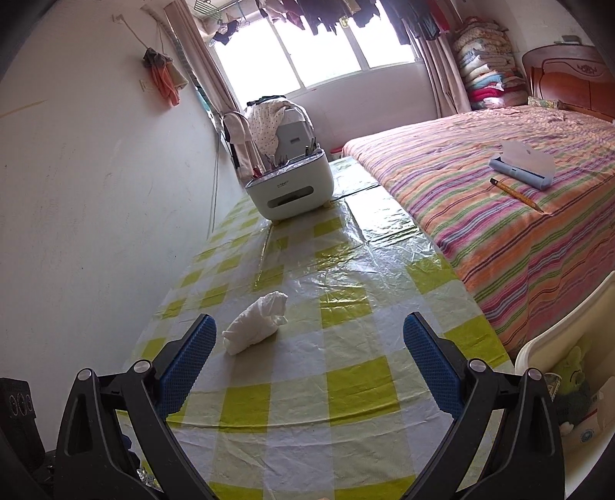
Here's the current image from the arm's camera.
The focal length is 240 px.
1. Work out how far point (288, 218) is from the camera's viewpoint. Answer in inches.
23.0
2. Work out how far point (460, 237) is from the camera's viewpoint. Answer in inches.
11.3
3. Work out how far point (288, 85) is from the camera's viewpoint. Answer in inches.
84.4
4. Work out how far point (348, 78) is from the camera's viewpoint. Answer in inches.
81.8
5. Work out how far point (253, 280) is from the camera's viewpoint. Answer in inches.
15.5
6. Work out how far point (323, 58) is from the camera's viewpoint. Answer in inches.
78.3
